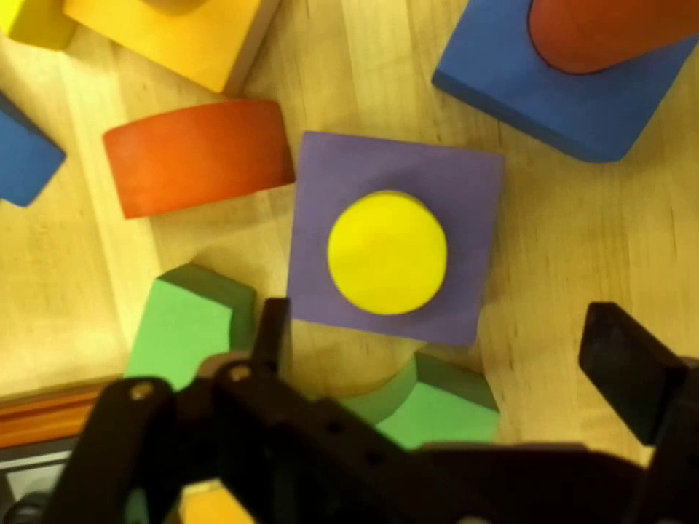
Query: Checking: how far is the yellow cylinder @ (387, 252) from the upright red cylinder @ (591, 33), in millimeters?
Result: 83 millimeters
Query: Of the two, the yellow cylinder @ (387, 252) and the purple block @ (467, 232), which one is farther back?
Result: the purple block
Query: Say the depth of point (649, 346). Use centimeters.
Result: 13.1 centimeters
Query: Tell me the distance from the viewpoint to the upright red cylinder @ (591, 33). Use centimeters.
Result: 14.5 centimeters
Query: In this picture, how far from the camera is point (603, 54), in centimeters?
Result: 15.5 centimeters
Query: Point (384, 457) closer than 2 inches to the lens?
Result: no
